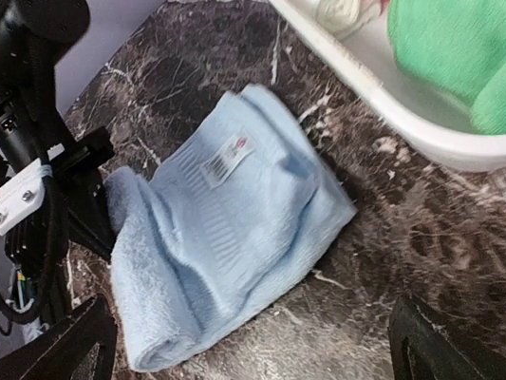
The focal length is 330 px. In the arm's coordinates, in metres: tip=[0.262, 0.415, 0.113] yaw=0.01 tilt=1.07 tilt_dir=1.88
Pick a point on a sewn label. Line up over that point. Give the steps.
Sewn label: pixel (216, 170)
Going straight down, the gripper lands at: (339, 320)
Error right in the image: about -0.082 m
Error up in the image: about 0.117 m
Image right, in the arm's axes = (cos(yaw), sin(yaw)) = (cos(0.01), sin(0.01)) = (1.000, 0.010)
Image up, in the arm's axes = (-sin(yaw), cos(yaw)) = (-0.010, 1.000)
Move = error right * image right + error up * image up = -0.082 * (1.000, 0.010) + 0.117 * (-0.010, 1.000) = (-0.083, 0.116) m
New position = tip + move = (0.262, 0.415) + (-0.083, 0.116) = (0.179, 0.531) m
Distance to move = sqrt((-0.083)^2 + 0.116^2) = 0.143 m
Lined up to begin with (within 0.02 m)? 0.143 >= 0.02, so no
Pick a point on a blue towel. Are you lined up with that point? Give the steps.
Blue towel: pixel (235, 218)
Going straight down, the gripper lands at: (339, 320)
Error right in the image: about -0.062 m
Error up in the image: about 0.074 m
Image right, in the arm's axes = (cos(yaw), sin(yaw)) = (cos(0.01), sin(0.01)) = (1.000, 0.010)
Image up, in the arm's axes = (-sin(yaw), cos(yaw)) = (-0.010, 1.000)
Move = error right * image right + error up * image up = -0.062 * (1.000, 0.010) + 0.074 * (-0.010, 1.000) = (-0.063, 0.073) m
New position = tip + move = (0.262, 0.415) + (-0.063, 0.073) = (0.199, 0.488) m
Distance to move = sqrt((-0.063)^2 + 0.073^2) = 0.096 m
Lined up (within 0.02 m)? 0.096 >= 0.02, so no
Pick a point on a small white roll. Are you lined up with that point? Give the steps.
Small white roll: pixel (341, 2)
Going straight down, the gripper lands at: (339, 320)
Error right in the image: about 0.047 m
Error up in the image: about 0.221 m
Image right, in the arm's axes = (cos(yaw), sin(yaw)) = (cos(0.01), sin(0.01)) = (1.000, 0.010)
Image up, in the arm's axes = (-sin(yaw), cos(yaw)) = (-0.010, 1.000)
Move = error right * image right + error up * image up = 0.047 * (1.000, 0.010) + 0.221 * (-0.010, 1.000) = (0.045, 0.221) m
New position = tip + move = (0.262, 0.415) + (0.045, 0.221) = (0.307, 0.636) m
Distance to move = sqrt(0.045^2 + 0.221^2) = 0.226 m
Lined up (within 0.02 m)? 0.226 >= 0.02, so no
